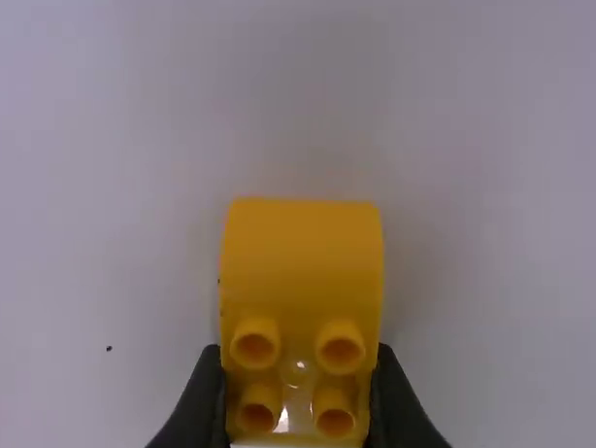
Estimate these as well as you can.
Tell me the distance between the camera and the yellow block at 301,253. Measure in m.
0.068 m.
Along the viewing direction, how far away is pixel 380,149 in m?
0.080 m.
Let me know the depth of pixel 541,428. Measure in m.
0.101 m.
